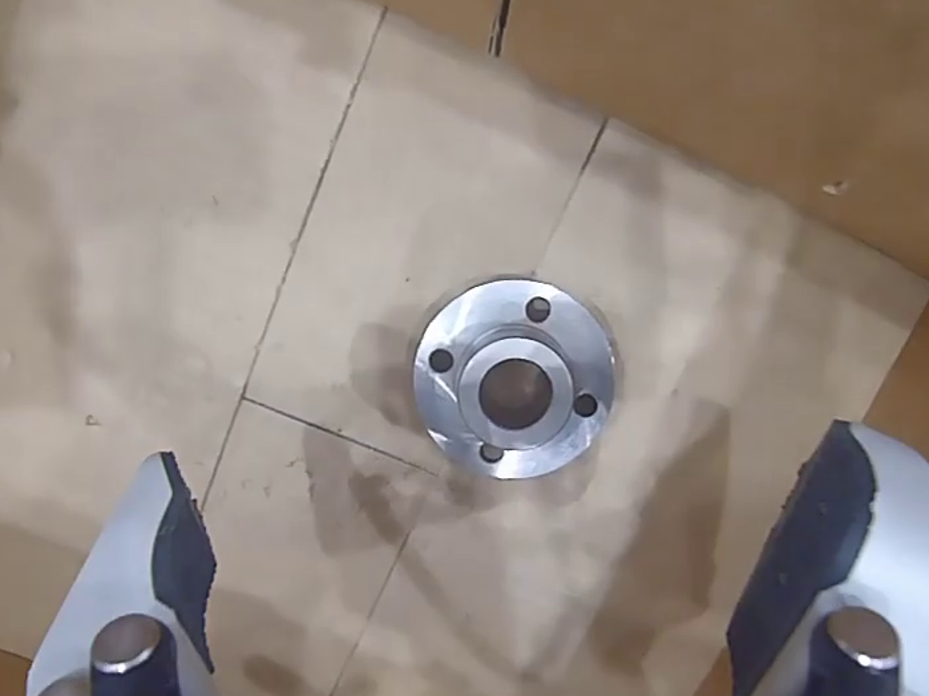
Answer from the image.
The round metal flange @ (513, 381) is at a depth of 16.8 centimetres.
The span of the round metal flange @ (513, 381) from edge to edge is 5.3 centimetres.
